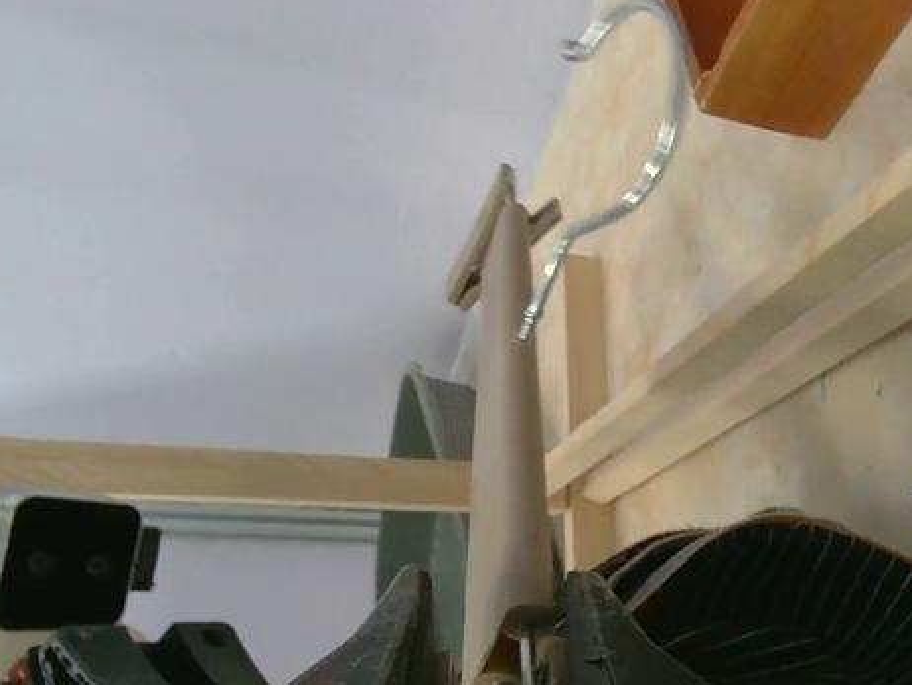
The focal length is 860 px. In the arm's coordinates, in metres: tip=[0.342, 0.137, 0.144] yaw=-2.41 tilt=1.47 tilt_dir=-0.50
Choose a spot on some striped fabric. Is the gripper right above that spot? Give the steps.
Striped fabric: at (847, 644)
Spot straight below the gripper: (521, 589)
Offset right in the picture ≈ -0.017 m, ignoring height (the point only appears right of the landing spot because of the viewpoint)
Offset up in the picture ≈ -0.004 m
Picture right, in the arm's axes = (cos(yaw), sin(yaw)) = (cos(-2.41), sin(-2.41)) = (-0.744, -0.668)
Picture up, in the arm's axes = (-sin(yaw), cos(yaw)) = (0.668, -0.744)
Move = offset right · picture right + offset up · picture up = -0.017 · (-0.744, -0.668) + (-0.004) · (0.668, -0.744) = (0.010, 0.014) m
Goal = tip + move = (0.342, 0.137) + (0.010, 0.014) = (0.352, 0.151) m
Length of the move = √(0.010² + 0.014²) = 0.017 m
Lined up (within 0.02 m)? 0.017 < 0.02, so yes
